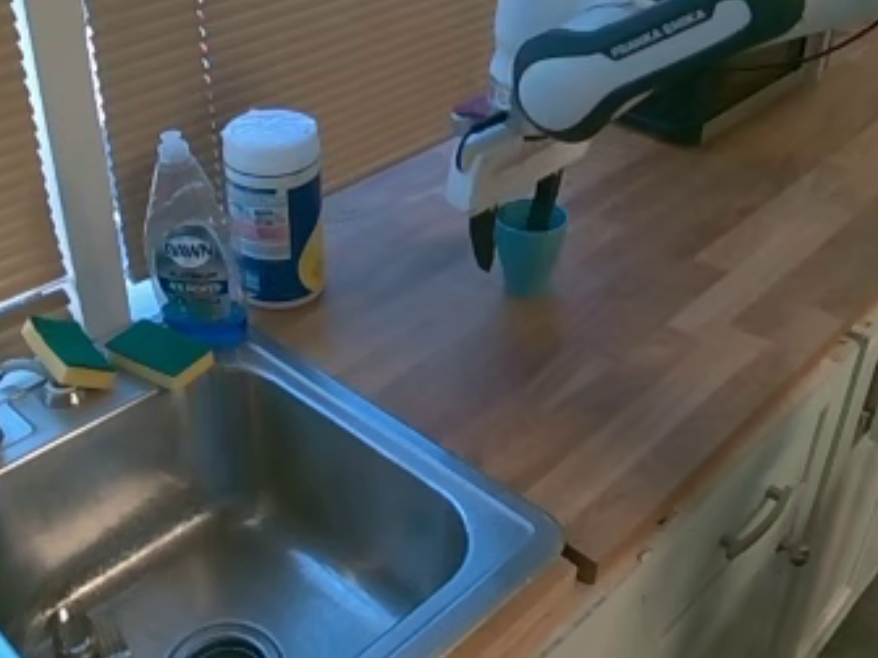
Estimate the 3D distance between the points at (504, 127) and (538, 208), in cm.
16.0
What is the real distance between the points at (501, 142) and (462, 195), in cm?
6.4
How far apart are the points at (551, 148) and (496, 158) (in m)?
0.092
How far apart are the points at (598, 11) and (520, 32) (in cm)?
8.0
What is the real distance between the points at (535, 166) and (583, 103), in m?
0.224
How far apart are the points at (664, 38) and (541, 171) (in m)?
0.305
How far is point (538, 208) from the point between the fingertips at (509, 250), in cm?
5.7
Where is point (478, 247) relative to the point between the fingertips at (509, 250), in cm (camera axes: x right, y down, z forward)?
-4.0, -0.3, -4.1
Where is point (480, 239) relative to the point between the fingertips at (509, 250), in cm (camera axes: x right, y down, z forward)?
-3.8, -1.2, -5.3
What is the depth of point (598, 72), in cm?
85.8
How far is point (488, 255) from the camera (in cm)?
112.7
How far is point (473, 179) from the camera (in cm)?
103.0
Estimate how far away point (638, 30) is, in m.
0.827
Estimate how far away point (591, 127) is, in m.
0.889
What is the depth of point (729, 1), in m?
0.781
